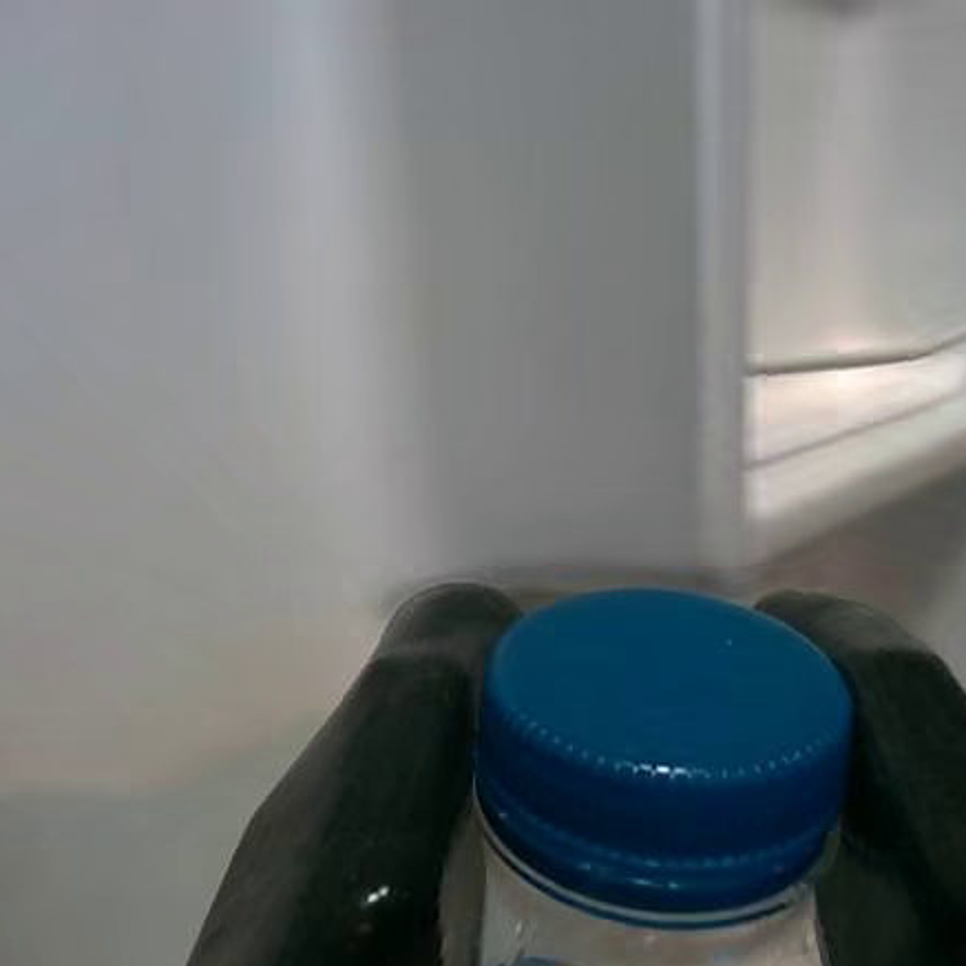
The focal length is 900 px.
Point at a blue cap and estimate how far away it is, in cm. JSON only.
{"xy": [662, 743], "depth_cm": 6.4}
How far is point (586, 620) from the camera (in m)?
0.078
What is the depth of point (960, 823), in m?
0.060
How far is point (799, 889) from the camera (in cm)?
6.6
